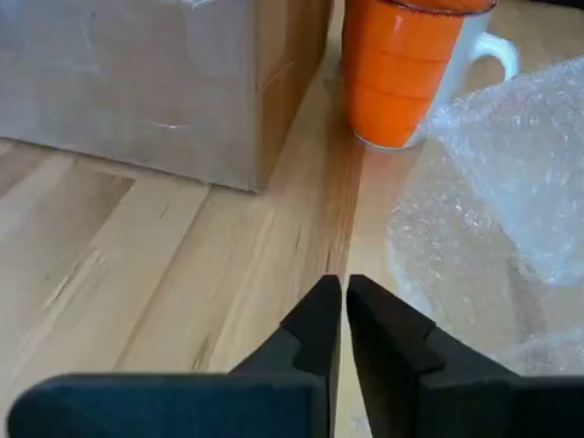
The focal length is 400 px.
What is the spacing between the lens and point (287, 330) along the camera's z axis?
0.07 meters

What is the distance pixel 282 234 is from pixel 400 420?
0.16m

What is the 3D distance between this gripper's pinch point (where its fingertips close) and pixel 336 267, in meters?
0.10

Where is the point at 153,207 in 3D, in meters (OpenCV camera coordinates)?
(-0.078, -0.006, 0.226)

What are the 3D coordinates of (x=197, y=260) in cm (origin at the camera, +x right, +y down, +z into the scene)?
(-4.8, 2.1, 20.3)

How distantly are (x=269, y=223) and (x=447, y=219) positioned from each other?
0.10m

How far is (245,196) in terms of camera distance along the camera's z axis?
23.5cm

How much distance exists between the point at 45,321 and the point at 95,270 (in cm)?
3.0

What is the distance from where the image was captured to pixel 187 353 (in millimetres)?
171

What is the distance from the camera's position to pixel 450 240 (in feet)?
0.72

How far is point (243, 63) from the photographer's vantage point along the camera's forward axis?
0.603 ft

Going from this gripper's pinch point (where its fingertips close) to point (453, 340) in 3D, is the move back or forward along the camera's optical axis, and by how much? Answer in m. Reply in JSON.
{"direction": "back", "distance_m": 0.042}

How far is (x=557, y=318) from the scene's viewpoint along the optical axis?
0.19 metres

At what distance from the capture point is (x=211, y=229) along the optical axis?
0.22 metres

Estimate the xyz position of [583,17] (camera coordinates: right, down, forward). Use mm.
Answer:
(364, -252, 474)

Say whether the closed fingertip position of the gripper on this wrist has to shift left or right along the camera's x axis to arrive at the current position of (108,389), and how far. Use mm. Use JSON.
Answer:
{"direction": "left", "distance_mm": 31}

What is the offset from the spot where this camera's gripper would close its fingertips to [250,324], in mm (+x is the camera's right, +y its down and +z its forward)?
(-34, 28, 72)

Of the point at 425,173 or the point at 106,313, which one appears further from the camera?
the point at 425,173

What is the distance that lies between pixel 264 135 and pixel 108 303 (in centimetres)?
11.5

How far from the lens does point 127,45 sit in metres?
0.19

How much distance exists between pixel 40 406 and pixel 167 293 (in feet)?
0.52

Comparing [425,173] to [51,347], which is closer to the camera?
[51,347]

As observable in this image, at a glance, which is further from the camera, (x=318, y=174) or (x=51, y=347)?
(x=318, y=174)

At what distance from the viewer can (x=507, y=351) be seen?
177 mm

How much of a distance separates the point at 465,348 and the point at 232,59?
163mm
